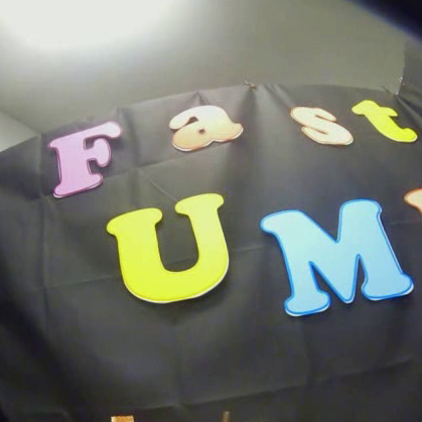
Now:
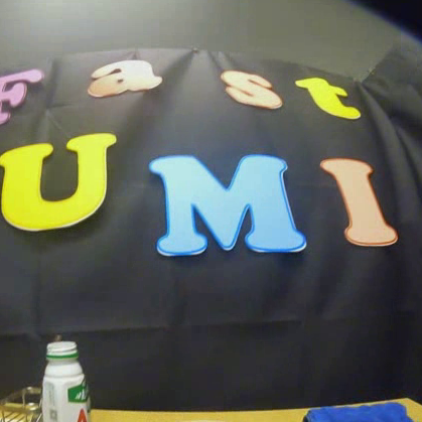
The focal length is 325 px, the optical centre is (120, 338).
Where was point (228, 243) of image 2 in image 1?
[348, 296]
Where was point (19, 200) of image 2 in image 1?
[141, 272]
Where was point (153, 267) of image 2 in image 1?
[284, 328]
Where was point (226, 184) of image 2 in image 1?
[334, 236]
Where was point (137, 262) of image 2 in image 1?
[268, 325]
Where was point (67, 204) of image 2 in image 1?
[193, 274]
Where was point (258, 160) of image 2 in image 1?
[355, 205]
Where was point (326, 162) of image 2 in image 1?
[409, 195]
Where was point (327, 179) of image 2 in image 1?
[414, 214]
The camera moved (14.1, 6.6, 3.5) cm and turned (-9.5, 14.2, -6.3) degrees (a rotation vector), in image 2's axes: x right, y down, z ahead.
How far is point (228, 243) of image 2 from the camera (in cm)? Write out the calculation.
Same point in image 1: (348, 296)
Lens distortion: too large to triangulate
Depth by eye ≈ 64.7 cm
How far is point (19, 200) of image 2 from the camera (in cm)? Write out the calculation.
Same point in image 1: (141, 272)
Lens distortion: too large to triangulate
Depth by eye ≈ 71.1 cm
